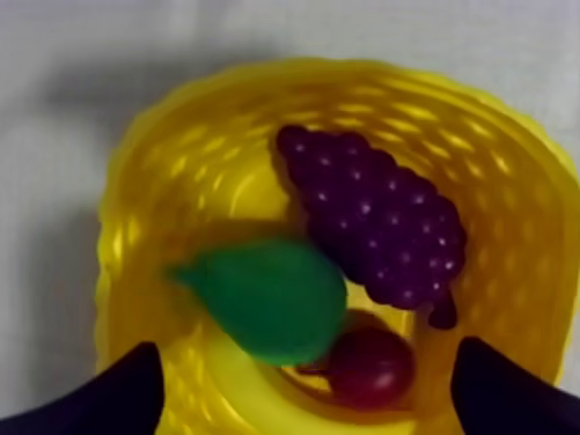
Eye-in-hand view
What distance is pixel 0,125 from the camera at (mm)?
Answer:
295 millimetres
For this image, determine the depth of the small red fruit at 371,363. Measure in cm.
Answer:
23.4 centimetres
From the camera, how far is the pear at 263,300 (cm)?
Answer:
21.0 centimetres
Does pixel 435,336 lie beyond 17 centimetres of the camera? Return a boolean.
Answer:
true
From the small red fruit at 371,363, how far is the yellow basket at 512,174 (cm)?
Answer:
12.5 centimetres
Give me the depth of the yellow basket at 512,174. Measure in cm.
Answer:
18.9 centimetres
